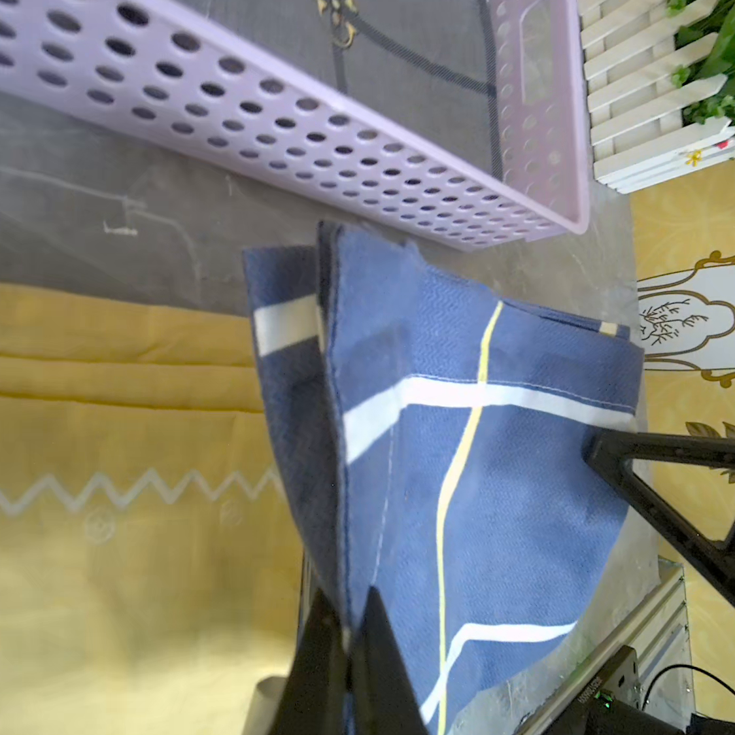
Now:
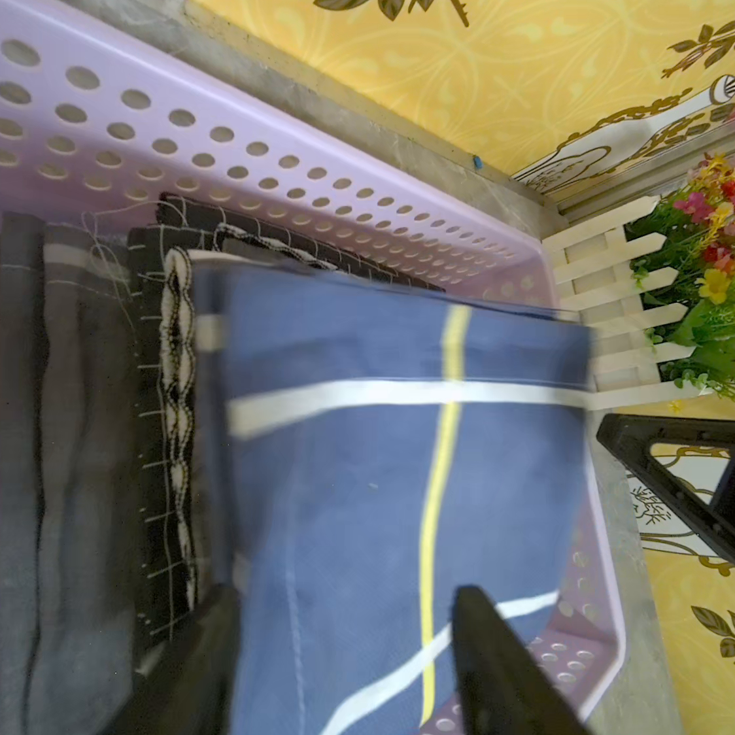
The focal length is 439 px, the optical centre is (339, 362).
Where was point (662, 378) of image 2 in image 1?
[684, 122]
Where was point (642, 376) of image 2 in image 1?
[663, 126]
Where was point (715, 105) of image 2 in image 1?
out of view
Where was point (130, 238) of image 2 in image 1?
out of view
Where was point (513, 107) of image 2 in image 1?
out of view
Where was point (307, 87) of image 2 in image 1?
out of view
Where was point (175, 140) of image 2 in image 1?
out of view
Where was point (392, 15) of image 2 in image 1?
out of view
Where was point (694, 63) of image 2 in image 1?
out of view
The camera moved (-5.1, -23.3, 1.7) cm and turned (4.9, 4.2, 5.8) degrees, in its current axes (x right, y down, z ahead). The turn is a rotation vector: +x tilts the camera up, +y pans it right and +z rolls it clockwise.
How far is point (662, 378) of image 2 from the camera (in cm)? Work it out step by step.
In image 1: (684, 122)
Lens distortion: small, but non-square pixels can throw off triangulation
Depth: about 46.6 cm
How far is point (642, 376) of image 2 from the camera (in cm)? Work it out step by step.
In image 1: (663, 126)
Lens distortion: small, but non-square pixels can throw off triangulation
Depth: about 47.7 cm
